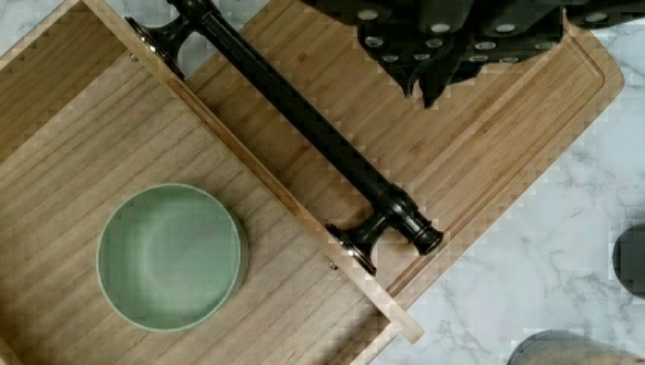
What's the range from the camera to the point at 291,239? Roughly is fine.
=> approximately 41 centimetres
What's the depth of the drawer near 92,152 in this frame? Roughly is fine.
=> approximately 43 centimetres
Estimate the camera's range to the green bowl near 171,256. Roughly is fine.
=> approximately 40 centimetres
How far does the camera sit from the point at 37,96? Roughly is fine.
=> approximately 40 centimetres
Please tell me the depth of the cutting board near 470,130 as seen from the camera. Roughly is fine.
=> approximately 43 centimetres
i need the depth for the point at 187,320
Roughly is fine.
=> approximately 38 centimetres
Can you tell me which is farther away, the point at 280,126 or the point at 341,256?
=> the point at 280,126
Is the camera more than 16 centimetres away from the point at 422,238? (yes/no)
=> yes
